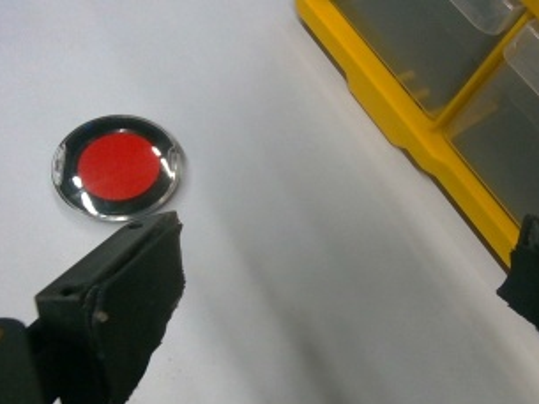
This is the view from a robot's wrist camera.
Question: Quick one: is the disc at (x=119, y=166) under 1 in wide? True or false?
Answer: False

